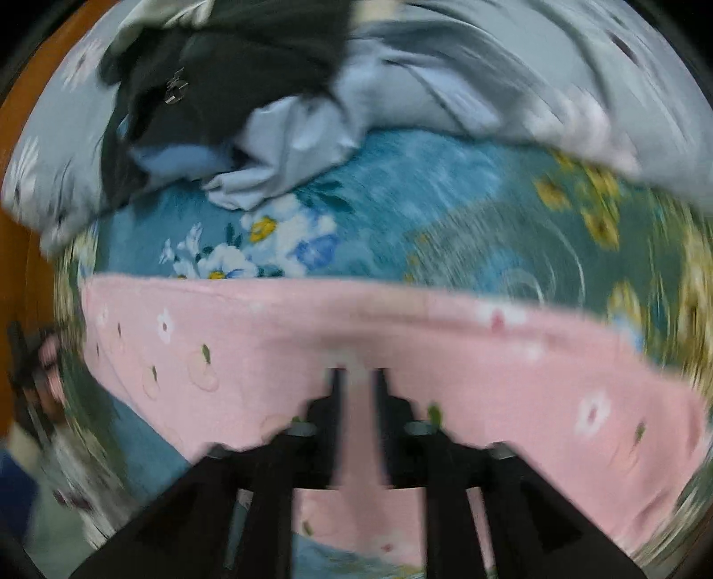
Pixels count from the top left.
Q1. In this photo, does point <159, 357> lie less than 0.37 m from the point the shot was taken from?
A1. yes

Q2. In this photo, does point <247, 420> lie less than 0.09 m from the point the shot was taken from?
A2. no

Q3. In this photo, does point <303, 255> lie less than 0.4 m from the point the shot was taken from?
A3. yes

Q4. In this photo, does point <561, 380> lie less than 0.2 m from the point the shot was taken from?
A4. yes

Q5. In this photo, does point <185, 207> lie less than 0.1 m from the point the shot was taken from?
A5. no

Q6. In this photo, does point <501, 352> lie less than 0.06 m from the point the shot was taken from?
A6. no

